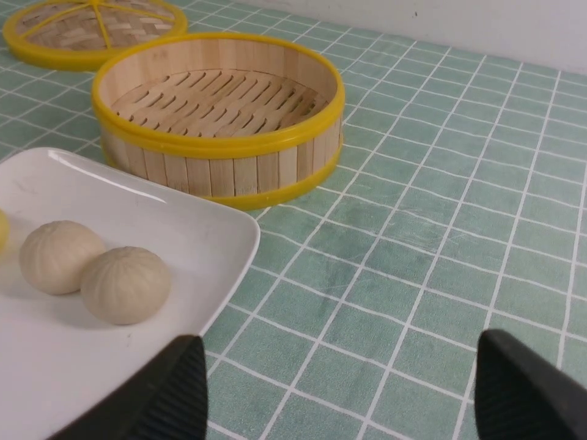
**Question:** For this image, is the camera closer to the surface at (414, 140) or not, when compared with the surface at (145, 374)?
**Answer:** no

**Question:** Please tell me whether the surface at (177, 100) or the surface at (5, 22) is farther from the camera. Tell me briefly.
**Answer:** The surface at (5, 22) is more distant.

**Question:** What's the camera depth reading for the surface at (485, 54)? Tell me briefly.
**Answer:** Looks like 74.8 cm.

